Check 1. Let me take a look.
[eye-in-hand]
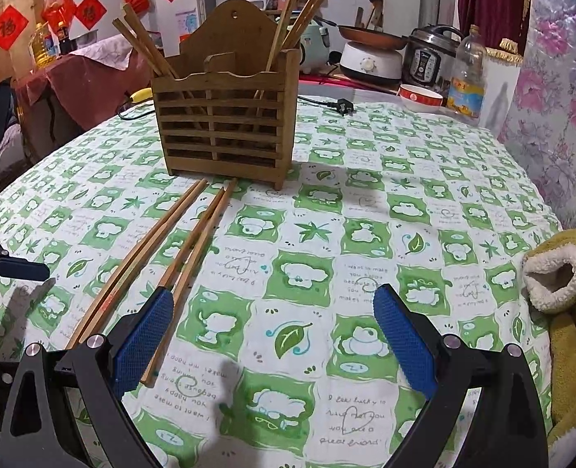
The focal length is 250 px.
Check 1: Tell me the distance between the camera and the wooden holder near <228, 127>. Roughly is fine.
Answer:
approximately 227 mm
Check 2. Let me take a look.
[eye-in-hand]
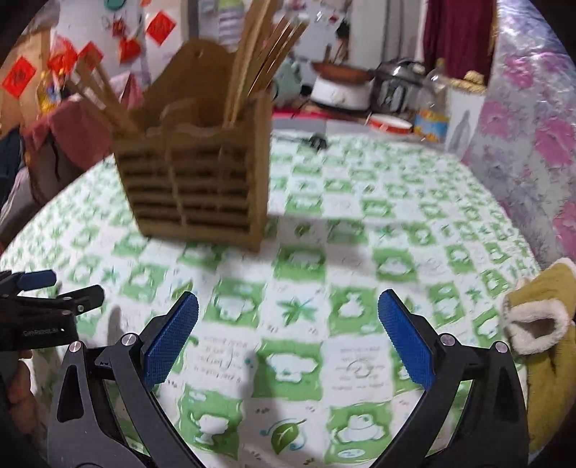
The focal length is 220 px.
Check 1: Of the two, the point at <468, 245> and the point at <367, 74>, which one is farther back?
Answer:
the point at <367, 74>
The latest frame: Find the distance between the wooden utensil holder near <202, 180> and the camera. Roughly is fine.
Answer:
approximately 163 mm
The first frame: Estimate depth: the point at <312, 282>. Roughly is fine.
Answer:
approximately 175 mm
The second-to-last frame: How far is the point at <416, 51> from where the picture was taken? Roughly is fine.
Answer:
approximately 595 mm
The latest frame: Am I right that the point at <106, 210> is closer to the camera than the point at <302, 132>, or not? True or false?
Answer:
true
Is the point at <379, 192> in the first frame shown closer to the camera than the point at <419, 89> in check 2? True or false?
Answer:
true
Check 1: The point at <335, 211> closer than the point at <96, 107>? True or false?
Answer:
true
